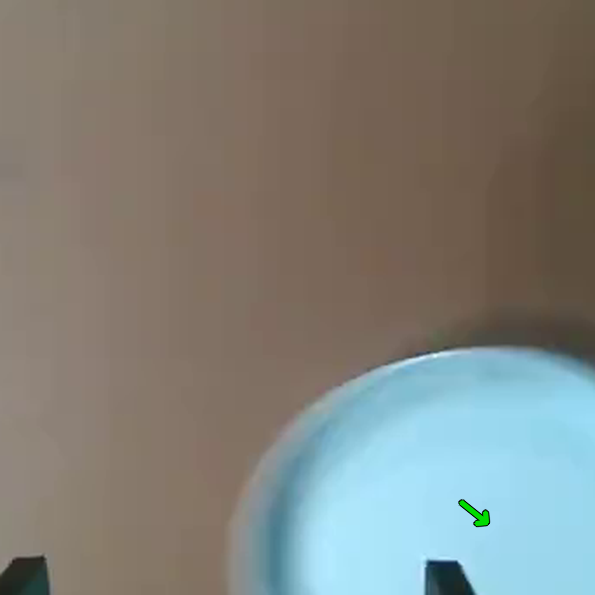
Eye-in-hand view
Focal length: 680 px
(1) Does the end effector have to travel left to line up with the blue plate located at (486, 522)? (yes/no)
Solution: no
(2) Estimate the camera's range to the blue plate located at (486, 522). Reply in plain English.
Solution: 285 millimeters or so.
